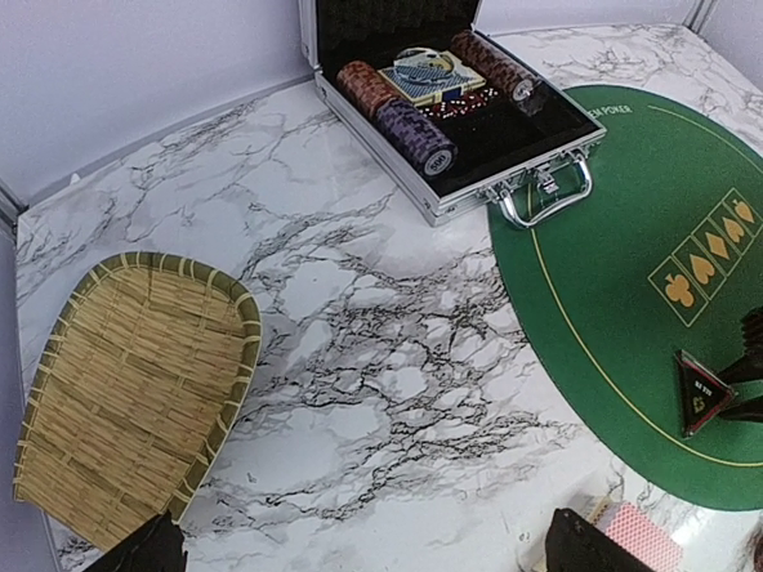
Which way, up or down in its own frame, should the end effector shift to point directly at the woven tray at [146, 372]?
The gripper should go down.

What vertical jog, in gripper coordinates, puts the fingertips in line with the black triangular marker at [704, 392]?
It's 0.074 m down in the gripper's frame.

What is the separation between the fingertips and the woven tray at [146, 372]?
It measures 0.249 m.

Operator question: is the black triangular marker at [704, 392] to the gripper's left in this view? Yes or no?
no

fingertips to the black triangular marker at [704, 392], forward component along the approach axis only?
0.152 m along the approach axis.

